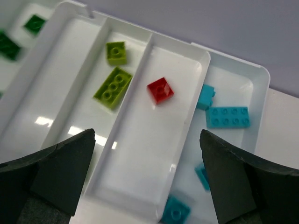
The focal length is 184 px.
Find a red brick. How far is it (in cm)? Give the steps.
Position in the image: (160, 91)
Opposite edges: (155, 81), (165, 100)
Apparent size = √((165 - 155)² + (100 - 81)²) = 21 px
Physical size ≈ 3.4 cm
Depth = focal length × physical size / apparent size = 184 × 3.4 / 21 = 29.8 cm
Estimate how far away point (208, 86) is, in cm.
28.3
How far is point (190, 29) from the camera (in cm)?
27.0
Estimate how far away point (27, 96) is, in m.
0.29
